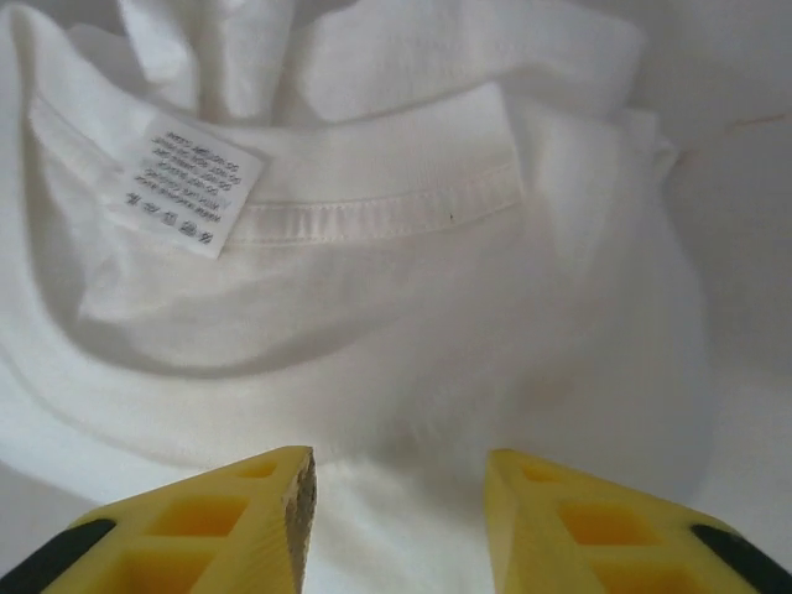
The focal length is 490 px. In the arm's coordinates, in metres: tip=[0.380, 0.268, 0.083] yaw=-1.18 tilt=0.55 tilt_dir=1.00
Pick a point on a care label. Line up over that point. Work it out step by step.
Care label: at (188, 182)
Spot straight below the gripper: (422, 447)
Offset right in the picture ≈ -0.058 m
Offset up in the picture ≈ 0.062 m
Picture right, in the arm's axes = (cos(yaw), sin(yaw)) = (cos(-1.18), sin(-1.18)) = (0.381, -0.925)
Picture up, in the arm's axes = (-sin(yaw), cos(yaw)) = (0.925, 0.381)
Move = offset right × picture right + offset up × picture up = -0.058 × (0.381, -0.925) + 0.062 × (0.925, 0.381) = (0.035, 0.077) m
Target = tip + move = (0.380, 0.268) + (0.035, 0.077) = (0.415, 0.345) m
Length of the move = √(0.035² + 0.077²) = 0.085 m
Lined up already (within 0.02 m)? 0.085 ≥ 0.02, so no
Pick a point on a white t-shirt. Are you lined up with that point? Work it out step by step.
White t-shirt: at (449, 279)
Spot straight below the gripper: (422, 447)
Offset right in the picture ≈ 0.004 m
Offset up in the picture ≈ 0.037 m
Picture right, in the arm's axes = (cos(yaw), sin(yaw)) = (cos(-1.18), sin(-1.18)) = (0.381, -0.925)
Picture up, in the arm's axes = (-sin(yaw), cos(yaw)) = (0.925, 0.381)
Move = offset right × picture right + offset up × picture up = 0.004 × (0.381, -0.925) + 0.037 × (0.925, 0.381) = (0.036, 0.010) m
Target = tip + move = (0.380, 0.268) + (0.036, 0.010) = (0.416, 0.278) m
Length of the move = √(0.036² + 0.010²) = 0.037 m
Lined up (within 0.02 m)? 0.037 ≥ 0.02, so no
